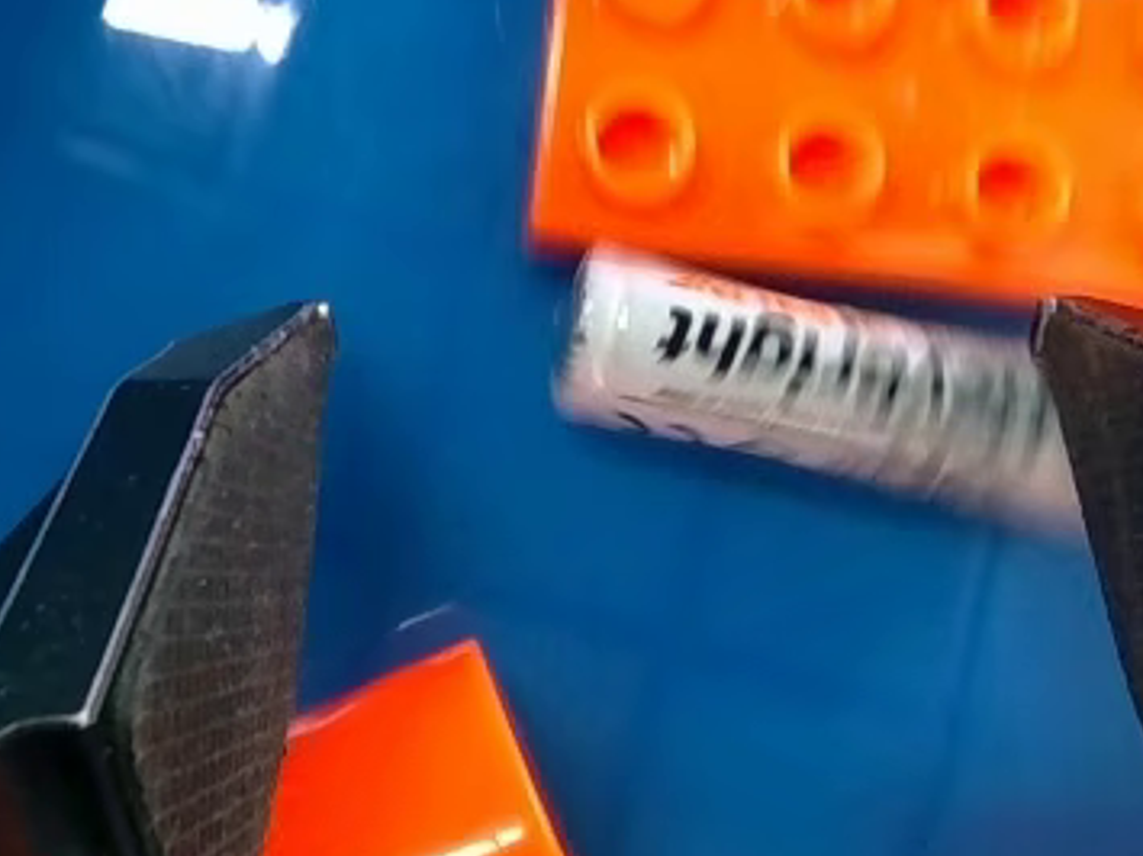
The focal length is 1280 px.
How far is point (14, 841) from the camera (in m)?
0.06
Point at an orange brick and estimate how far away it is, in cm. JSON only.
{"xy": [796, 88], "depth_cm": 10.2}
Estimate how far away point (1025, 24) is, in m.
0.10
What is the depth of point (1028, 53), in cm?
10.2
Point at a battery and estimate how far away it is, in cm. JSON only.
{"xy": [925, 410], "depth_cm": 10.3}
